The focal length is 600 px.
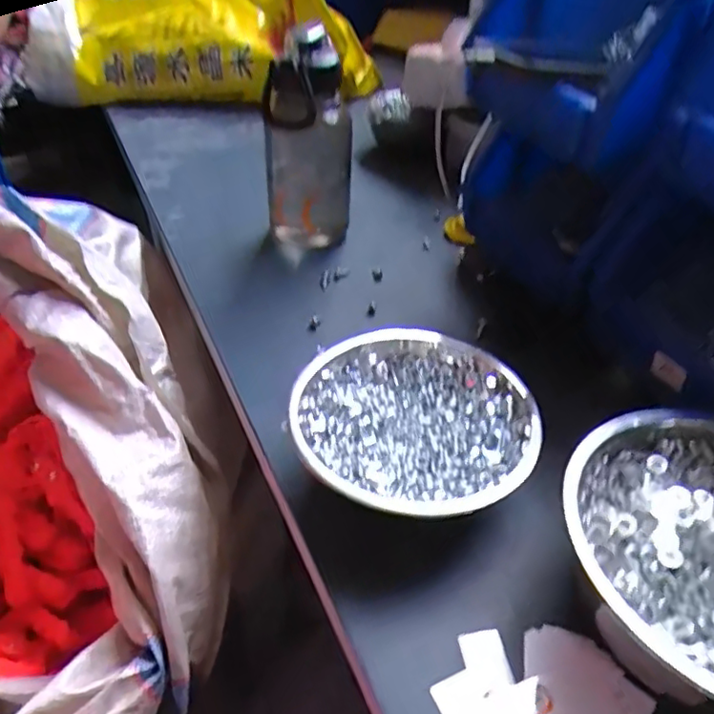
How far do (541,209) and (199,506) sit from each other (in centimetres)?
43.0

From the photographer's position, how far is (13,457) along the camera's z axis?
0.71 m

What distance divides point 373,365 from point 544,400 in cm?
18.2

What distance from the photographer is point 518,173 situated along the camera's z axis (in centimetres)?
65.4

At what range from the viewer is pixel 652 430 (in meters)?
0.39

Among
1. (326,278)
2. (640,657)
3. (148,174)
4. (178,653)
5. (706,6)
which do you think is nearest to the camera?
(640,657)

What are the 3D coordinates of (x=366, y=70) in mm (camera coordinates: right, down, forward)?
(18, -558, 1173)

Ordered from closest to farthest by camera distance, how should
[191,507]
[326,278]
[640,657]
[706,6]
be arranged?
[640,657] → [706,6] → [191,507] → [326,278]

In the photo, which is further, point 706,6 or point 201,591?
point 201,591

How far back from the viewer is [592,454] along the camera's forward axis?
1.227 ft

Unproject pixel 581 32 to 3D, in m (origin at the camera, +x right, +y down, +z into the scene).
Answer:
(0.236, -0.340, 0.632)

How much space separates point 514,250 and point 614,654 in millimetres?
400

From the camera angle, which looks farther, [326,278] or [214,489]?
[326,278]

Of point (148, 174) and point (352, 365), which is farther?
point (148, 174)

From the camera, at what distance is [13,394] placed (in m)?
0.71

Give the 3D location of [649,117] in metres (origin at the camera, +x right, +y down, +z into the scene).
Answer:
(0.217, -0.177, 0.447)

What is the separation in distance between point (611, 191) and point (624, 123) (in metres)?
0.06

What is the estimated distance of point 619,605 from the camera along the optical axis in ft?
1.01

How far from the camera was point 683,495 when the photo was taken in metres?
0.36

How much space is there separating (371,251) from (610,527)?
0.42m

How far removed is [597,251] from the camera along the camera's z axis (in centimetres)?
51.2

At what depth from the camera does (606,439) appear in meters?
0.38

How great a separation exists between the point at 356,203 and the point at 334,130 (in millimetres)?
89
